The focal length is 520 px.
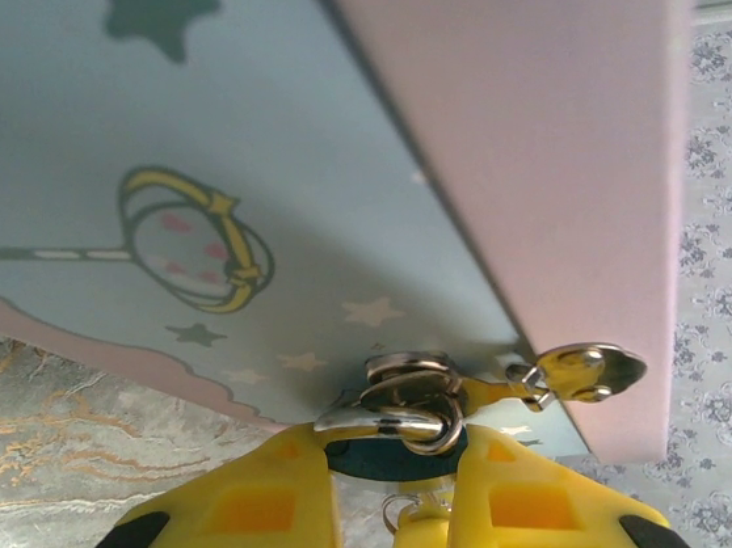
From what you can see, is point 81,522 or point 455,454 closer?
point 455,454

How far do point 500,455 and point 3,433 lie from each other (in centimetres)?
9.8

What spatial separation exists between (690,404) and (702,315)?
0.101 m

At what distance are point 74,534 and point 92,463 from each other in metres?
0.016

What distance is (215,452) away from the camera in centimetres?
15.3

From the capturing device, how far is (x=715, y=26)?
0.592 metres

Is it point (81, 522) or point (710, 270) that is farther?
point (710, 270)

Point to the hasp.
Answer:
[575,372]

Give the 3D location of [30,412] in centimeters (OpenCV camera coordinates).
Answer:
(-7.0, 2.9, 11.0)

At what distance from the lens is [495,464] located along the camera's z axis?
76 millimetres

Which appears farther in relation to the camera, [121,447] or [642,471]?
[642,471]

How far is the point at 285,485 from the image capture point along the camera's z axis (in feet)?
0.233

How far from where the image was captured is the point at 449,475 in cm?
9.0

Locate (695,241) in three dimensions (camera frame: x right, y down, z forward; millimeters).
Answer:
(381, -37, 576)

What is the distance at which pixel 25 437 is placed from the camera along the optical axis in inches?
4.31

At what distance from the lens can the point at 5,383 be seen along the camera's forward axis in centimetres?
10.5

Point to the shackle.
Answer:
(411, 412)

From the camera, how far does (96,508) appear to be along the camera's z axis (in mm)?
124
